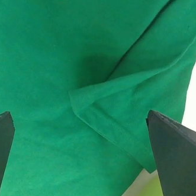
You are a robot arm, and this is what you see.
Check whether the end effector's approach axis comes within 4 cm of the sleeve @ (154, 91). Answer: nope
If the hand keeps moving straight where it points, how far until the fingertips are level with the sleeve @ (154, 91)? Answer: 7.4 cm
